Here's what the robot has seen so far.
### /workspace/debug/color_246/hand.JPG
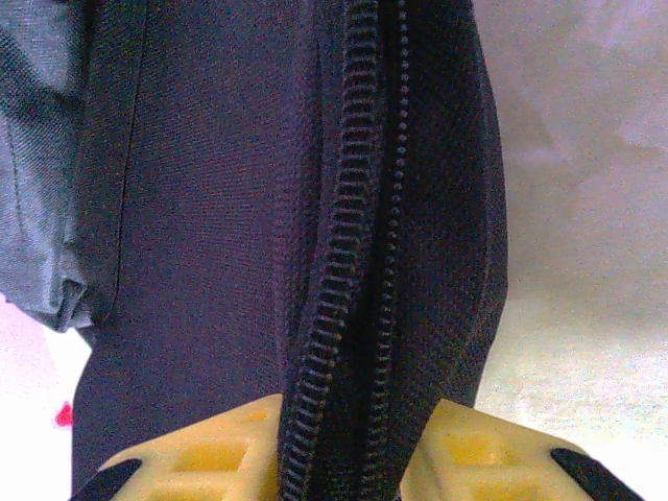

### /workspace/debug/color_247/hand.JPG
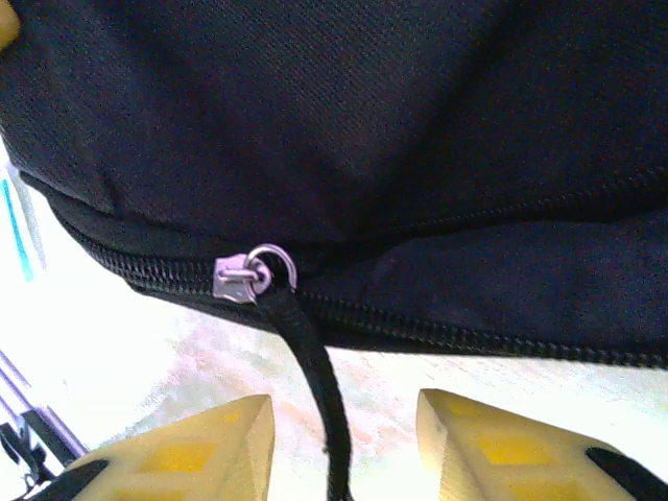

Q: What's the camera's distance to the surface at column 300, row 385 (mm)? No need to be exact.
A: Estimated at 188 mm.
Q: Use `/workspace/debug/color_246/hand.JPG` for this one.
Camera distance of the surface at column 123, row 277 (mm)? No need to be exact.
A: 237 mm from the camera.
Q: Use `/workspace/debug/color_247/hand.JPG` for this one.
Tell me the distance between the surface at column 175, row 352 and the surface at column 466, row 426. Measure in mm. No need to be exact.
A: ~203 mm
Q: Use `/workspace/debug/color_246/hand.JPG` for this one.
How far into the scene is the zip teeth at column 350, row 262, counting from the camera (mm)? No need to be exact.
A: It's 63 mm away.
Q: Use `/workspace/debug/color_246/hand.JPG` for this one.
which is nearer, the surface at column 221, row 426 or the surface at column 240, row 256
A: The surface at column 221, row 426, by the look of it.
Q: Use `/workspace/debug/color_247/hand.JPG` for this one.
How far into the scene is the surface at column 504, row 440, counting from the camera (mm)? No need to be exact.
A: Roughly 71 mm.
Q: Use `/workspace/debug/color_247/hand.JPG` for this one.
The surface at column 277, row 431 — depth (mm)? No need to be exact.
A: 199 mm or so.
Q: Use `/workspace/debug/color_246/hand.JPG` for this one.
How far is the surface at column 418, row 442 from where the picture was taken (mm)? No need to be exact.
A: 67 mm or so.
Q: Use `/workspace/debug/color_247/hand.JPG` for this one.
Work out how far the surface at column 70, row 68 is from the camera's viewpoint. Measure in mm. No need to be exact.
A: Looks like 106 mm.
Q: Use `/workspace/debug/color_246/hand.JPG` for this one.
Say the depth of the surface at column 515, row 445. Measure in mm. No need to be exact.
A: 66 mm.
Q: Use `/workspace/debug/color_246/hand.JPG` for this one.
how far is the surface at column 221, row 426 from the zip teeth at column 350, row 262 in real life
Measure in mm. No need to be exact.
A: Looks like 40 mm.
